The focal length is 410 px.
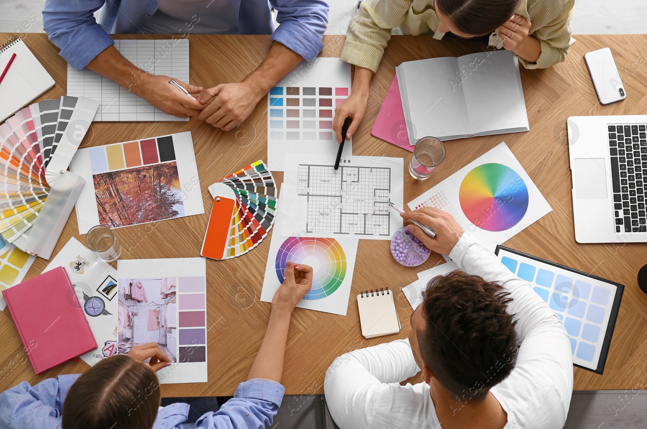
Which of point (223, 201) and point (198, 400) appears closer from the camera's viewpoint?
point (223, 201)

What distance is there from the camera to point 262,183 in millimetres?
1246

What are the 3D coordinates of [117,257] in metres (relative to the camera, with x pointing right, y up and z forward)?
(-0.59, -0.12, 1.18)

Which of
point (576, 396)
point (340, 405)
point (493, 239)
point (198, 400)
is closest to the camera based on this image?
point (340, 405)

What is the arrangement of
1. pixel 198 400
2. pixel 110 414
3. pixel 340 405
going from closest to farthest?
pixel 110 414 < pixel 340 405 < pixel 198 400

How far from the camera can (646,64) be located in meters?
1.34

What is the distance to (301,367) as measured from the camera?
1156mm

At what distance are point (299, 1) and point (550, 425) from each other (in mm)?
1414

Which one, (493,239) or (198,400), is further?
(198,400)

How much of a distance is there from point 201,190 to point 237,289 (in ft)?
1.03

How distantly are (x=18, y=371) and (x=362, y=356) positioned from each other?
935mm

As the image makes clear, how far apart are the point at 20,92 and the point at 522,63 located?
156 cm

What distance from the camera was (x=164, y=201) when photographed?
48.2 inches

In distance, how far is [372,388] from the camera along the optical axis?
1.04 m

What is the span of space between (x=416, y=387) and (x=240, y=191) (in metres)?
0.73

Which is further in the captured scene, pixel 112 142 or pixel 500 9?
pixel 112 142

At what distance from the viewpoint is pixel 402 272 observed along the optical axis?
1.22 meters

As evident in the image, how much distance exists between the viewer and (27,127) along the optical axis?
1.23 meters

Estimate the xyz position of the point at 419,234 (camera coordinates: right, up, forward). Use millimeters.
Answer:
(281, -60, 1214)

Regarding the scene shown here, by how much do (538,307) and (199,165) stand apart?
1.05 m

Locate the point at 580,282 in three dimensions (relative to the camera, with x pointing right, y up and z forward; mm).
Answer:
(756, -201, 1215)

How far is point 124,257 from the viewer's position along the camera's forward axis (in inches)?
46.8

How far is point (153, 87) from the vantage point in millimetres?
1236
